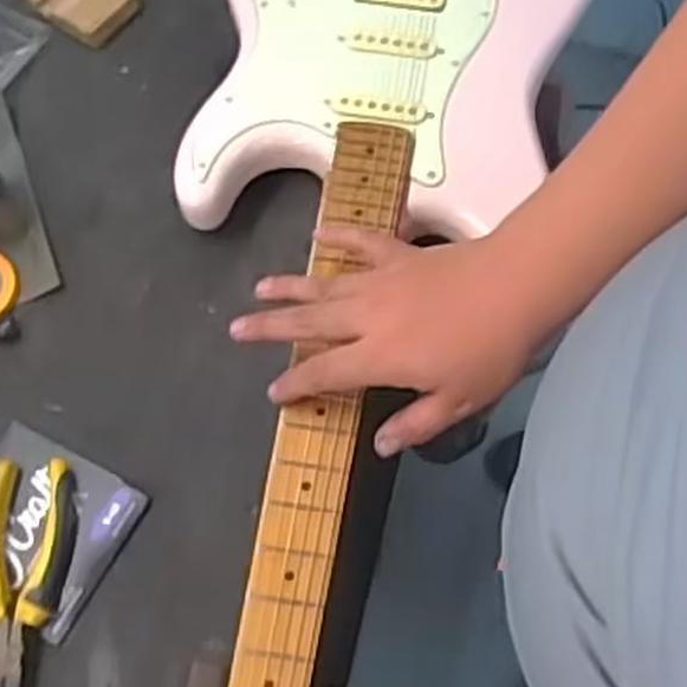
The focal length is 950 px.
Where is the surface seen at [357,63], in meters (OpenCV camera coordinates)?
(0.011, -0.209, 0.708)

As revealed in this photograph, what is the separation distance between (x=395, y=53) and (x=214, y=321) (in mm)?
241

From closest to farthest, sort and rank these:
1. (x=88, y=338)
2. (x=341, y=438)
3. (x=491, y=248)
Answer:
1. (x=491, y=248)
2. (x=341, y=438)
3. (x=88, y=338)

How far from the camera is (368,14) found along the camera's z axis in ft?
2.383

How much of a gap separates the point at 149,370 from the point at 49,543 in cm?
13.6

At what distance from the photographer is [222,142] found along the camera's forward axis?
683 millimetres

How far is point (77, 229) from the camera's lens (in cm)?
72.6

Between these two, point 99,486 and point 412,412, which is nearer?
point 412,412

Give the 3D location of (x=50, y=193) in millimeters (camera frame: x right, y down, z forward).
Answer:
(-224, -115, 731)

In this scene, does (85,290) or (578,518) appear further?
(85,290)

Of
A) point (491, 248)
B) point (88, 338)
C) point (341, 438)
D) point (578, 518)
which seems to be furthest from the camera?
point (88, 338)

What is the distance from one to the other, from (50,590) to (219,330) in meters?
0.209

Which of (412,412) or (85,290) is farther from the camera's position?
(85,290)

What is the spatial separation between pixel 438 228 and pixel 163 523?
0.916 feet

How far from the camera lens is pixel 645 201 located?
1.516 feet

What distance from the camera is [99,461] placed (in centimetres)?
64.9

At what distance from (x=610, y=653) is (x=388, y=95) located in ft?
1.550

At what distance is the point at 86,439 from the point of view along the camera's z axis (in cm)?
65.7

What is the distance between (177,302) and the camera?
69.9 centimetres

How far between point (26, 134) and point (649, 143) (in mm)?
494

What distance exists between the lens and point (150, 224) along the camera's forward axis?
2.400 feet

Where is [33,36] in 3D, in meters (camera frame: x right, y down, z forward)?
(-0.253, -0.252, 0.785)

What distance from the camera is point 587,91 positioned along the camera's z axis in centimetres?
161.6
